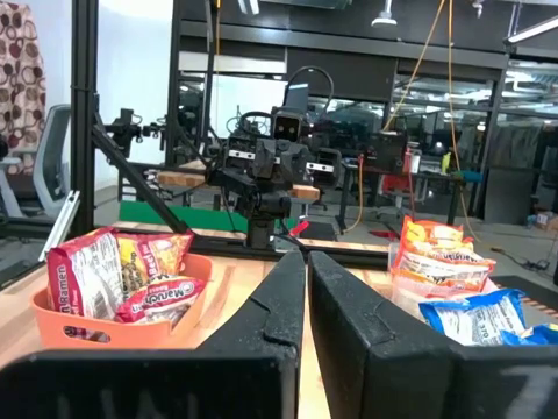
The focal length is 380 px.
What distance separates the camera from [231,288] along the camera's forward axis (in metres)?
0.622

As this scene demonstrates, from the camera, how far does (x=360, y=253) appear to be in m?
0.821

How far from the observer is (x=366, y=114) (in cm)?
449.0

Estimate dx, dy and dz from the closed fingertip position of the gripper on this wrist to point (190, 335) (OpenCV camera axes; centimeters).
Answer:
(-11.9, 13.7, 35.6)

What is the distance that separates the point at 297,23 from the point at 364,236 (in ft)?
8.436

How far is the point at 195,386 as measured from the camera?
35 millimetres

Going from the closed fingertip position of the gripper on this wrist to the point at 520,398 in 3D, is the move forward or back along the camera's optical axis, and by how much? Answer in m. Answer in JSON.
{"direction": "back", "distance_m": 0.073}

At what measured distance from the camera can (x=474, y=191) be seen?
495.7 cm

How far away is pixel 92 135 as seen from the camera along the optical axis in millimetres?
713

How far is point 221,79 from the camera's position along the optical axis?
176.67 inches

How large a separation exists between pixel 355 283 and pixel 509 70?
217.67 inches

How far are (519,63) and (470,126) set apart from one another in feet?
3.112

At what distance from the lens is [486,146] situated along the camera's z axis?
4.621 meters

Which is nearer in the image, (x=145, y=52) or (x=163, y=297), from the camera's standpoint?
(x=163, y=297)

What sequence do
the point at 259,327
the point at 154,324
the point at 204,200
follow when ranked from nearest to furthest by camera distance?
the point at 259,327 < the point at 154,324 < the point at 204,200

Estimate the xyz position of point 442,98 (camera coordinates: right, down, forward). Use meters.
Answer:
(1.953, -1.328, 4.508)

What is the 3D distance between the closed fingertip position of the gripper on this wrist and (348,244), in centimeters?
81.8

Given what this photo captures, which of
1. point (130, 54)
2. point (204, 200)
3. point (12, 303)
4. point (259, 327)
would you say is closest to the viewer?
point (259, 327)

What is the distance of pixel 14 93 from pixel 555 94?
563.3 cm

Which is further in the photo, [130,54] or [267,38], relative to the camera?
[267,38]

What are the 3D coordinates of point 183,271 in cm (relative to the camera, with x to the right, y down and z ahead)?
(-13.3, 8.6, 52.7)

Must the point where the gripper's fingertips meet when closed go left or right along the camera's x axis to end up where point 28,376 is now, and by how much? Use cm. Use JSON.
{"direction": "left", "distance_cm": 3.3}

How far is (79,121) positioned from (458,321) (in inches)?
27.41

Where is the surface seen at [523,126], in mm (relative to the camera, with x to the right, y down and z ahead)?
(3065, -1041, 4710)

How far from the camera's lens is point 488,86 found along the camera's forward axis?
14.799 ft

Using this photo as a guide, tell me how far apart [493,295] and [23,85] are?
10.759 ft
